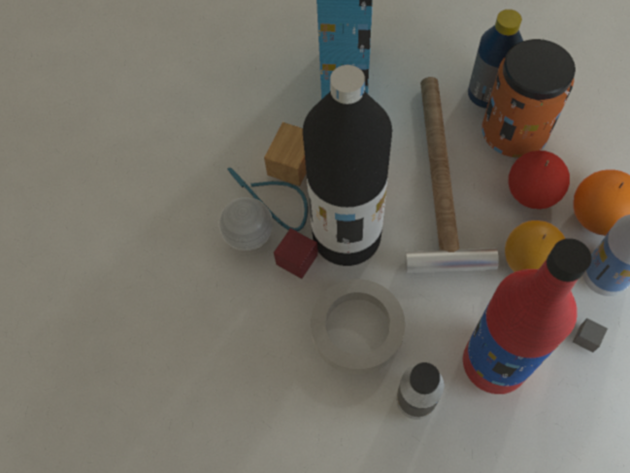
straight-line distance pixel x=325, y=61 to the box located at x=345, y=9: 8.5 centimetres
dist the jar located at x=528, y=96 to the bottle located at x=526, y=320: 31.9 centimetres
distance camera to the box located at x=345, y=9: 71.0 centimetres
